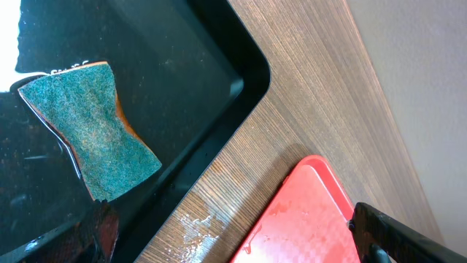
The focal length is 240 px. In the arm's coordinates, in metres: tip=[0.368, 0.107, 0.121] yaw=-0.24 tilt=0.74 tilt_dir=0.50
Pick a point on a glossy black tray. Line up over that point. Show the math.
Glossy black tray: pixel (177, 47)
Going straight down, the gripper lands at: (156, 176)
Gap right in the image ≈ 0.024 m
Gap up in the image ≈ 0.112 m
Image right, in the arm's axes = (cos(yaw), sin(yaw)) = (cos(-0.24), sin(-0.24)) = (0.971, -0.238)
Image up, in the arm's axes = (-sin(yaw), cos(yaw)) = (0.238, 0.971)
Move = gap right · image right + gap up · image up = 0.024 · (0.971, -0.238) + 0.112 · (0.238, 0.971) = (0.050, 0.103) m
Target = tip + move = (0.368, 0.107) + (0.050, 0.103) = (0.418, 0.210) m
Length of the move = √(0.050² + 0.103²) = 0.114 m
Lined up before the move (within 0.02 m)? 0.114 ≥ 0.02, so no
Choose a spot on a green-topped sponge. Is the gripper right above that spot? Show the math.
Green-topped sponge: pixel (71, 98)
Going straight down, the gripper lands at: (156, 176)
Gap right in the image ≈ -0.055 m
Gap up in the image ≈ 0.055 m
Image right, in the arm's axes = (cos(yaw), sin(yaw)) = (cos(-0.24), sin(-0.24)) = (0.971, -0.238)
Image up, in the arm's axes = (-sin(yaw), cos(yaw)) = (0.238, 0.971)
Move = gap right · image right + gap up · image up = -0.055 · (0.971, -0.238) + 0.055 · (0.238, 0.971) = (-0.040, 0.066) m
Target = tip + move = (0.368, 0.107) + (-0.040, 0.066) = (0.328, 0.173) m
Length of the move = √((-0.040)² + 0.066²) = 0.077 m
Lined up (within 0.02 m)? 0.077 ≥ 0.02, so no
